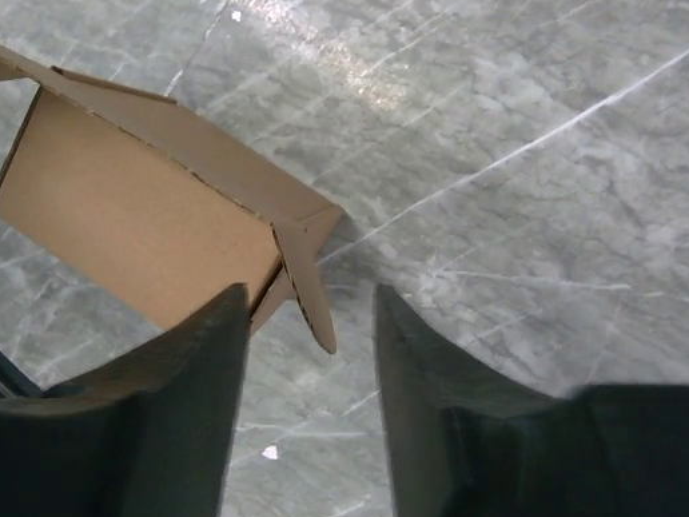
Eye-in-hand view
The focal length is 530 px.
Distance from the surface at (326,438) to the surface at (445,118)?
roughly 18.4 centimetres
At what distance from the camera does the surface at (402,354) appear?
roughly 9.5 centimetres
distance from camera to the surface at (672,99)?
roughly 24.7 centimetres
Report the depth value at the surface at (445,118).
roughly 26.5 centimetres
